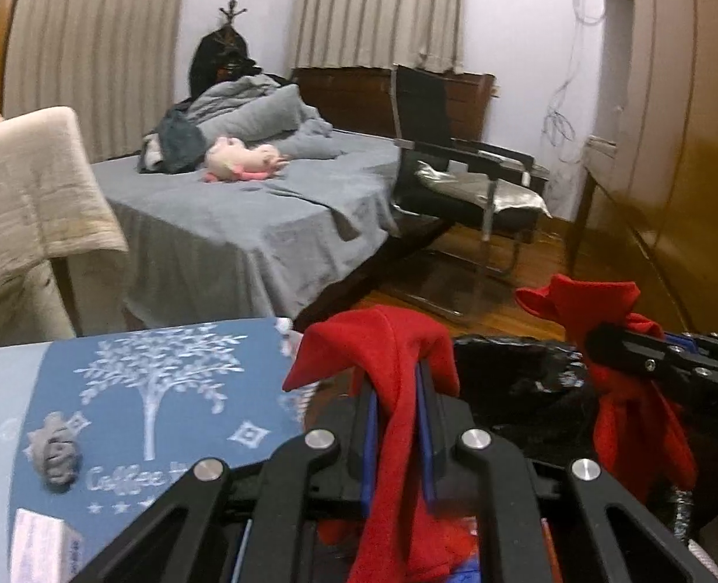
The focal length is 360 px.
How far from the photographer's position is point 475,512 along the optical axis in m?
0.063

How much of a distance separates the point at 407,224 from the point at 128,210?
1120 mm

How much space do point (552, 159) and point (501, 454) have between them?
2.585 meters

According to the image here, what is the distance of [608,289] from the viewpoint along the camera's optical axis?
131 mm

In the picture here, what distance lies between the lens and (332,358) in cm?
12.8

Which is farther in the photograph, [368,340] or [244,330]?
[244,330]

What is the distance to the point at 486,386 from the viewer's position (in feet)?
1.245

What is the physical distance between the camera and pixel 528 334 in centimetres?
128.1

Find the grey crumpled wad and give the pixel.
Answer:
(57, 456)

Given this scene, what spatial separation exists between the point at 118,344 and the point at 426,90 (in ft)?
4.645

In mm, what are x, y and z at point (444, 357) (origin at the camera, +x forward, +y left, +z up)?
(125, -30, -24)

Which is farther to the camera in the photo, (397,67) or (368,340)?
(397,67)

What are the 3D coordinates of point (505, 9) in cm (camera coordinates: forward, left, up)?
(179.5, -97.2, 200.6)

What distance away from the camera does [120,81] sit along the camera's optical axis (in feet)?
5.978

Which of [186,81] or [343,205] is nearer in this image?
[343,205]

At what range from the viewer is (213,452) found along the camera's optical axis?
261mm

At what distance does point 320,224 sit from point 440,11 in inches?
84.45

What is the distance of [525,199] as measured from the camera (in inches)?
46.62
